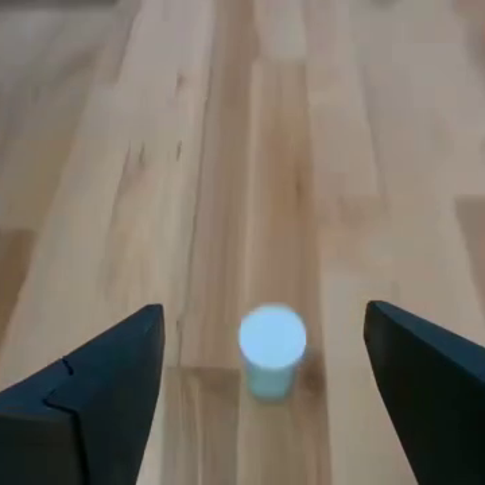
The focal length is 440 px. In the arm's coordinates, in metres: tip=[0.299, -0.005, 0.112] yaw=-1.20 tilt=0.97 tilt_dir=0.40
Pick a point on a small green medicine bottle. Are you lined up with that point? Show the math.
Small green medicine bottle: at (272, 353)
Spot straight below the gripper: (256, 432)
Gap right in the image ≈ 0.005 m
Gap up in the image ≈ 0.014 m
Image right, in the arm's axes = (cos(yaw), sin(yaw)) = (cos(-1.20), sin(-1.20)) = (0.362, -0.932)
Image up, in the arm's axes = (-sin(yaw), cos(yaw)) = (0.932, 0.362)
Move = gap right × image right + gap up × image up = 0.005 × (0.362, -0.932) + 0.014 × (0.932, 0.362) = (0.015, 0.000) m
Target = tip + move = (0.299, -0.005) + (0.015, 0.000) = (0.314, -0.005) m
Length of the move = √(0.015² + 0.000²) = 0.015 m
Lined up (within 0.02 m)? 0.015 < 0.02, so yes
